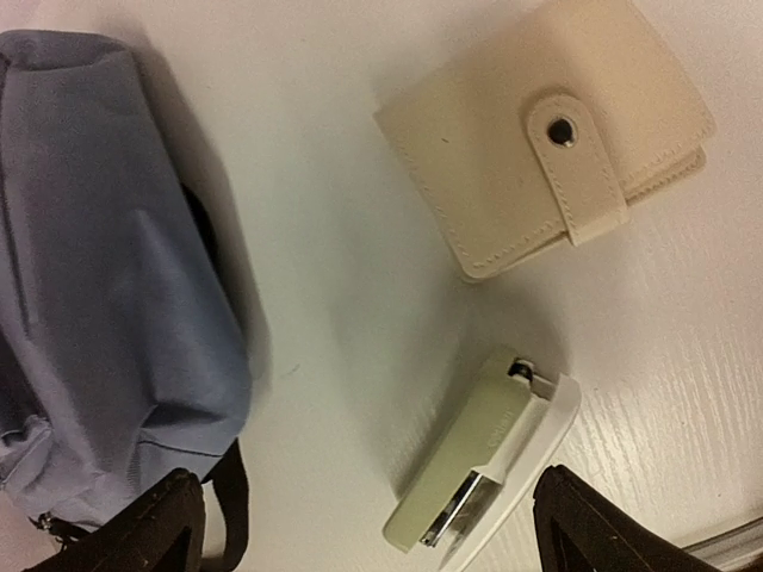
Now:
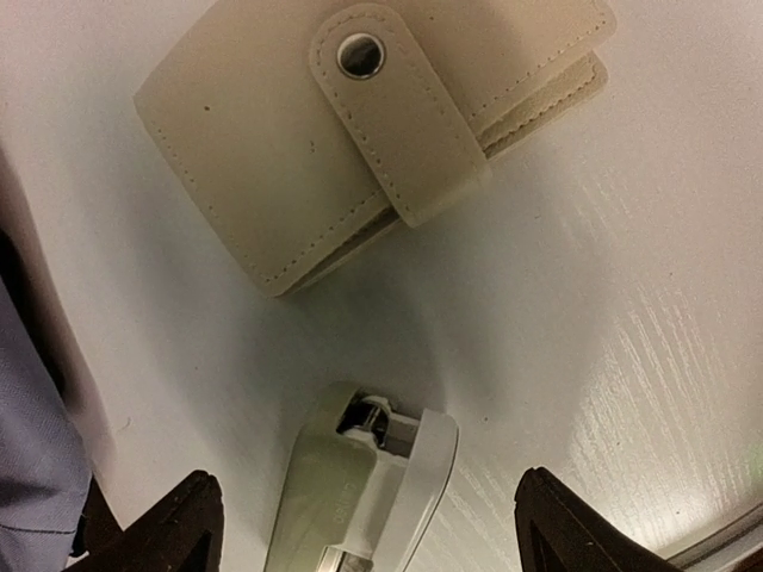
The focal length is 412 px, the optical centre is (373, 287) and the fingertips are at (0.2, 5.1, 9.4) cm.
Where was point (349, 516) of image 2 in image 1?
[501, 440]
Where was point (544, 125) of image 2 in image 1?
[662, 190]
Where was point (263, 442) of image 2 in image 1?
[424, 389]
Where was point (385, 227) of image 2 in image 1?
[555, 243]
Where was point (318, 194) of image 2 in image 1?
[521, 215]
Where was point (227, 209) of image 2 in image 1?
[451, 212]
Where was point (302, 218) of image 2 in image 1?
[507, 228]
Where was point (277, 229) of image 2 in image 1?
[488, 233]
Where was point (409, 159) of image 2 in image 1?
[583, 203]
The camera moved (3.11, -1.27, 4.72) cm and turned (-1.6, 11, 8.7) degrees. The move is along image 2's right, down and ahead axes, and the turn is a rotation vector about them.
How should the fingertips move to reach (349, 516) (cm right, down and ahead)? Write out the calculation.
Match in image 1: (501, 440)
Lens distortion: too large to triangulate
Depth by eye ≈ 9.0 cm
Right of the camera ≈ -0.6 cm
Down from the camera ≈ 5.6 cm
From the fingertips = (right, down, depth) − fingertips = (-0.6, 5.6, 9.0) − (0.2, 5.1, 9.4) = (-0.8, 0.5, -0.4) cm
Is that point where the fingertips would close? yes
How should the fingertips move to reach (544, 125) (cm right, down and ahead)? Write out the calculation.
Match in image 1: (662, 190)
Lens distortion: too large to triangulate
Depth by eye ≈ 8.5 cm
Right of the camera ≈ 4.0 cm
Down from the camera ≈ -3.8 cm
From the fingertips = (right, down, depth) − fingertips = (4.0, -3.8, 8.5) − (0.2, 5.1, 9.4) = (3.8, -8.9, -0.9) cm
Is that point where the fingertips would close? no
